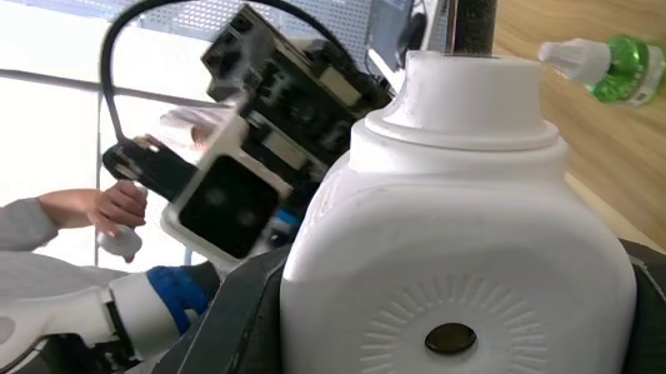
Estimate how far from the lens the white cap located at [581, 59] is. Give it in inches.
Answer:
12.4
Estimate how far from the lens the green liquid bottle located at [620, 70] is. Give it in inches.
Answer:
12.5
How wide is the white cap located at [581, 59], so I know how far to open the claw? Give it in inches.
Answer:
1.0
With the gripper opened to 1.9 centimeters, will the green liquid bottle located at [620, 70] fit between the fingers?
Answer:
no
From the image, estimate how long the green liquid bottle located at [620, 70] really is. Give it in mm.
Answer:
84
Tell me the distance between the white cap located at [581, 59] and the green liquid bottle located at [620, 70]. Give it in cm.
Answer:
2.8
